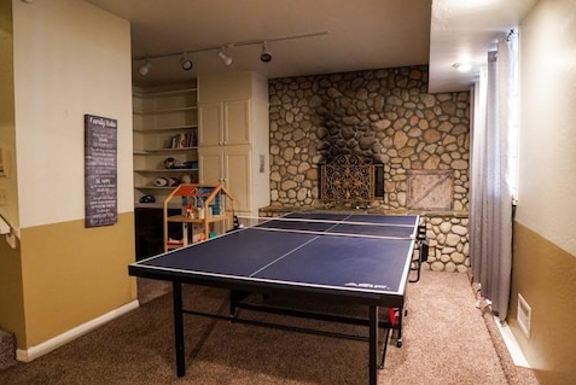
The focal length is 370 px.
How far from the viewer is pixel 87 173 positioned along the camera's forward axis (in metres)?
2.85

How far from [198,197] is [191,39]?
1.59 metres

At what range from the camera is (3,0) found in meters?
2.37

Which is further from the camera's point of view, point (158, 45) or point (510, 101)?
point (158, 45)

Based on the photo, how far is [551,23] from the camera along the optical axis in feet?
6.07

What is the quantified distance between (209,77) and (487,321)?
4240 millimetres

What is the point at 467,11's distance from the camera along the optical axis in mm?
2223

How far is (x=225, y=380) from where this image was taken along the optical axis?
2.18 m

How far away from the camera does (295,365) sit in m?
2.34

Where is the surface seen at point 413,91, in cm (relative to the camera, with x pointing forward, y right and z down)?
(457, 159, -128)

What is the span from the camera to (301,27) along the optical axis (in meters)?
3.27

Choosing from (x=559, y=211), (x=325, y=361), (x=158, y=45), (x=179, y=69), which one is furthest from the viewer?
(x=179, y=69)

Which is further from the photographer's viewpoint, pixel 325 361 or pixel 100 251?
pixel 100 251

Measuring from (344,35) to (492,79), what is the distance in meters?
1.38

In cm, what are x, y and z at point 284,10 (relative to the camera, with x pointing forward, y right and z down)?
(292, -3, -147)

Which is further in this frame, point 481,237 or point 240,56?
point 240,56

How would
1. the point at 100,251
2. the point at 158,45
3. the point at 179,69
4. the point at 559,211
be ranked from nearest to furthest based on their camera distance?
1. the point at 559,211
2. the point at 100,251
3. the point at 158,45
4. the point at 179,69

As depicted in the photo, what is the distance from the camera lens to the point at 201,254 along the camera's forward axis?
2250 mm

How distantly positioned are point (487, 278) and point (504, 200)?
2.49 ft

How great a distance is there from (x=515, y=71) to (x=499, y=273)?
146cm

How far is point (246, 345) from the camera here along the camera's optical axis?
2.60 metres

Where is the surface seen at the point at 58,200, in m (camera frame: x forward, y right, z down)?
(2.66, -1.63, 0.06)

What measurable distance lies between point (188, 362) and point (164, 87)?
14.3 ft
